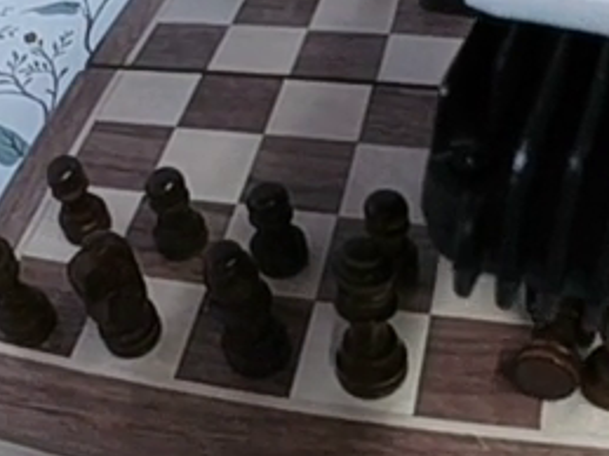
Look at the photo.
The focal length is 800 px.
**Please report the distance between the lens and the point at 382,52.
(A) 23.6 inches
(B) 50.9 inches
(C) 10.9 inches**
(C)

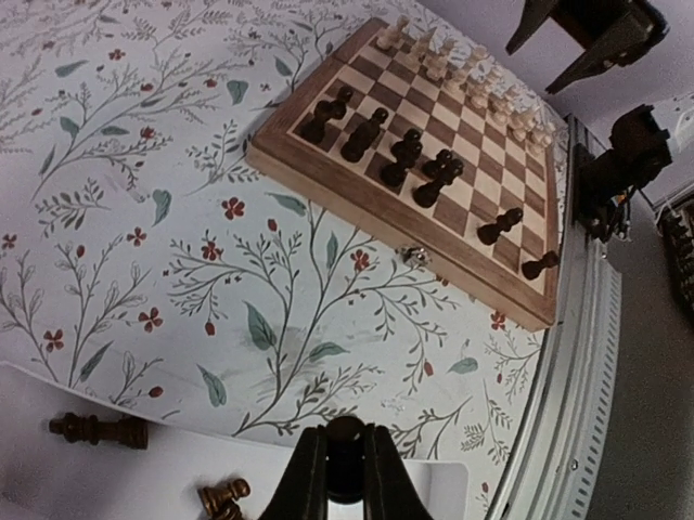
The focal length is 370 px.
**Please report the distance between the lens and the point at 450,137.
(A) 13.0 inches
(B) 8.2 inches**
(A)

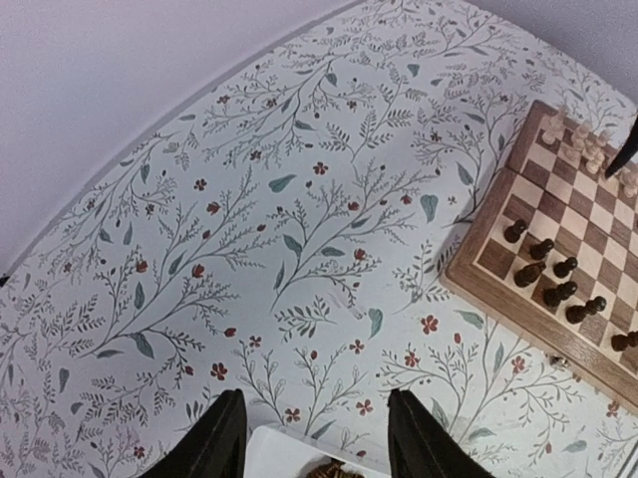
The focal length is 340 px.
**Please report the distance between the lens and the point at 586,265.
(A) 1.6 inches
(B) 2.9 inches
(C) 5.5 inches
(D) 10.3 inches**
(D)

